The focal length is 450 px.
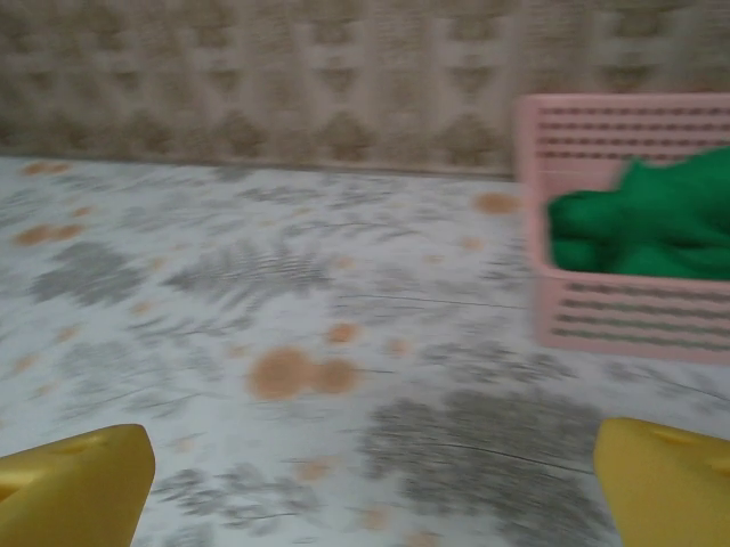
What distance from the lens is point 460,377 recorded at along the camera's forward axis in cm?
30.7

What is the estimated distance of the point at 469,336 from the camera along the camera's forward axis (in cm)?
33.1

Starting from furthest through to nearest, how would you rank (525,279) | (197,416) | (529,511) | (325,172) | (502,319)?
(325,172), (525,279), (502,319), (197,416), (529,511)

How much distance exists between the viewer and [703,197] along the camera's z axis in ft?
0.90

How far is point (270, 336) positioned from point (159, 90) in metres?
0.39

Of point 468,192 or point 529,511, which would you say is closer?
point 529,511

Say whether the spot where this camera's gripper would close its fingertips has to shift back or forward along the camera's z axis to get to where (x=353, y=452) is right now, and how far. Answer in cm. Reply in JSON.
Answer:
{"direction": "forward", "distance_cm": 18.3}

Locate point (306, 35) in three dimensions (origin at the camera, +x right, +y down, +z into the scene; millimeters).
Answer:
(-65, -247, 460)

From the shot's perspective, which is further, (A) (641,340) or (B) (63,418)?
(B) (63,418)

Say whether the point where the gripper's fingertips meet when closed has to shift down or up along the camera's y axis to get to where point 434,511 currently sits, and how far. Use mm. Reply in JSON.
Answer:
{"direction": "down", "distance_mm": 97}

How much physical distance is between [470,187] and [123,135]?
19.06 inches

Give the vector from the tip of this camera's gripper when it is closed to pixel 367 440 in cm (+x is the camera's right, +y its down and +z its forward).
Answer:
(-0.2, 7.0, 18.7)

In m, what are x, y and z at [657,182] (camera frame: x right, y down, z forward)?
(0.185, -0.058, 0.283)

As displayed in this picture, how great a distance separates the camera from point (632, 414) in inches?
10.83

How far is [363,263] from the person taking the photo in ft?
1.31

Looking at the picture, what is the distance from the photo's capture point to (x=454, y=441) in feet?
0.90

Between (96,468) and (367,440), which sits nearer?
(96,468)

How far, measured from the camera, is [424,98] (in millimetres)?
473

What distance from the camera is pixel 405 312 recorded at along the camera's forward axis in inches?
13.96

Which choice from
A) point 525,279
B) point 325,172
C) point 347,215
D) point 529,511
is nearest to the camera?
point 529,511

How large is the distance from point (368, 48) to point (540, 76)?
6.77 inches

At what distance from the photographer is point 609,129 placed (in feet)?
1.39

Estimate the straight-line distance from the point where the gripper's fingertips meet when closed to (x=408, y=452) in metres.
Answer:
0.20

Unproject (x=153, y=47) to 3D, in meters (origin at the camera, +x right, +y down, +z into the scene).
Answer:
(-0.251, -0.264, 0.514)

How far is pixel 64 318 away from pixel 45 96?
1.311 feet

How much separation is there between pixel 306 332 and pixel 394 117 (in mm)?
275

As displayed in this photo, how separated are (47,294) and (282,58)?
1.101ft
